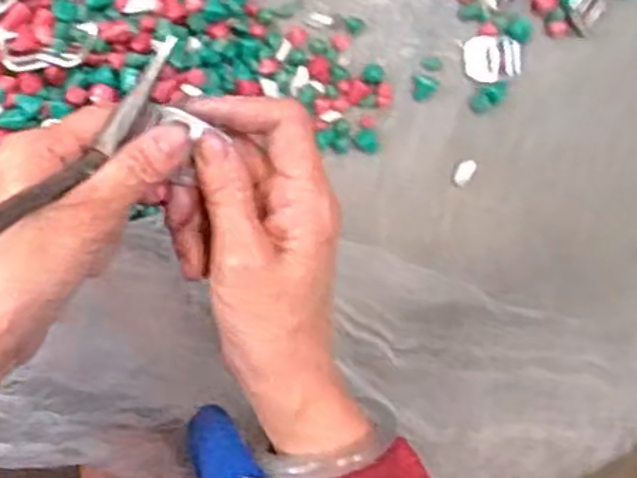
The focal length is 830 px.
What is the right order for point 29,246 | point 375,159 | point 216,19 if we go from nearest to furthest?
1. point 29,246
2. point 216,19
3. point 375,159

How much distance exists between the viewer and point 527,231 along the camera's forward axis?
1.886ft

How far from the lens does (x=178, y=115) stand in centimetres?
33.8

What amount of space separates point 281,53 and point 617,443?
0.962 feet

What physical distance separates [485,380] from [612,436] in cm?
7.3

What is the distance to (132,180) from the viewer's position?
31.5cm

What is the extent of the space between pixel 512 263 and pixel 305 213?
0.263m

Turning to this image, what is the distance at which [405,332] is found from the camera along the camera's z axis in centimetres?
52.0

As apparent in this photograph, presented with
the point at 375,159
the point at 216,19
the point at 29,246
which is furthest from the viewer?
the point at 375,159

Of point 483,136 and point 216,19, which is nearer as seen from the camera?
point 216,19

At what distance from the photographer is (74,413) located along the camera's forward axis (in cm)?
39.9

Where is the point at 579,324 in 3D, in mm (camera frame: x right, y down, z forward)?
(150, 48, 539)

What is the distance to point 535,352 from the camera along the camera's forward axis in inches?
20.46

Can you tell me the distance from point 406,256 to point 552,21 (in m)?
0.183

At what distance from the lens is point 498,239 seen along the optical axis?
574 mm

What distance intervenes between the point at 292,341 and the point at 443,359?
0.192 meters

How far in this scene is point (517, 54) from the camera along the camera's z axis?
0.577 metres

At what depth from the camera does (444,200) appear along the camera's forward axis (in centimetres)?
58.1

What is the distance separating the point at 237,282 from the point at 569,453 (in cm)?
24.3

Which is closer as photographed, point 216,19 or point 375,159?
point 216,19

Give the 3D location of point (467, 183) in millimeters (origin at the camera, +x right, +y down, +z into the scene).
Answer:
(96, -38, 584)

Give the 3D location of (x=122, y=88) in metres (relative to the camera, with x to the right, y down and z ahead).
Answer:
(-0.119, -0.092, 0.491)
